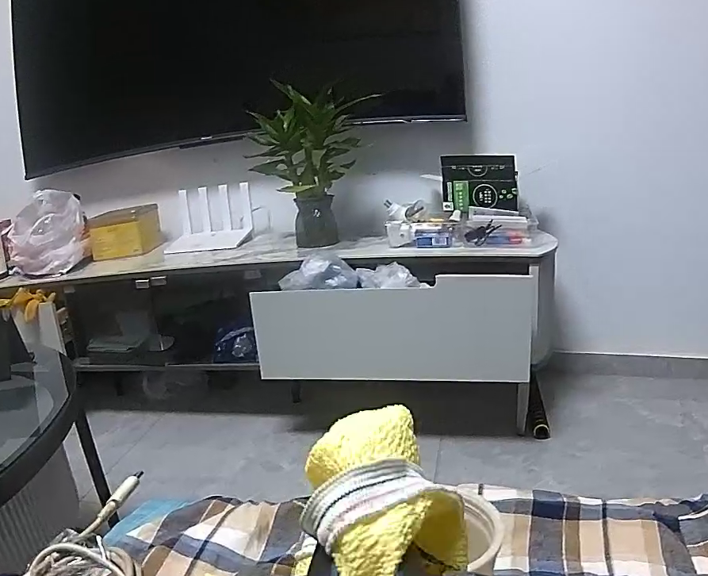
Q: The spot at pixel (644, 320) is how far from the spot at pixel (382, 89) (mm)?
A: about 1001 mm
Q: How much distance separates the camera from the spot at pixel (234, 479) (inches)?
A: about 50.3 in
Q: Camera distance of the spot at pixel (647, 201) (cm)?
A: about 150.3 cm
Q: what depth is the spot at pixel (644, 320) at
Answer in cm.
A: about 160.3 cm
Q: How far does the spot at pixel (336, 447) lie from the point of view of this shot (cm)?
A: about 14.8 cm
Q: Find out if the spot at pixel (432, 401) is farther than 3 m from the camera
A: no
